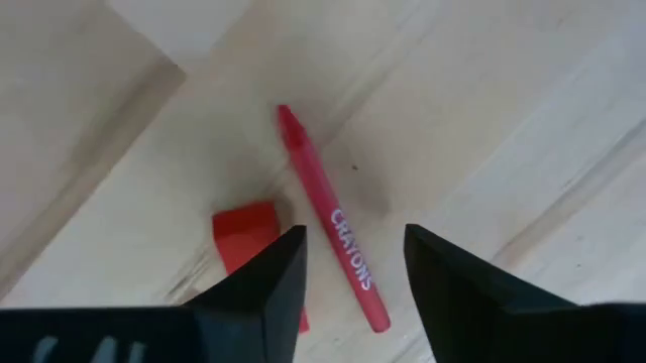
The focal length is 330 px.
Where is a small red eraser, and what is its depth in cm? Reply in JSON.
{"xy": [245, 226], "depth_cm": 10.3}
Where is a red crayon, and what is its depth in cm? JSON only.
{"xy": [306, 162], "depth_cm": 10.1}
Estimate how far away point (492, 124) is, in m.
0.106
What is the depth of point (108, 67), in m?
0.091
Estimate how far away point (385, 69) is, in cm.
9.8
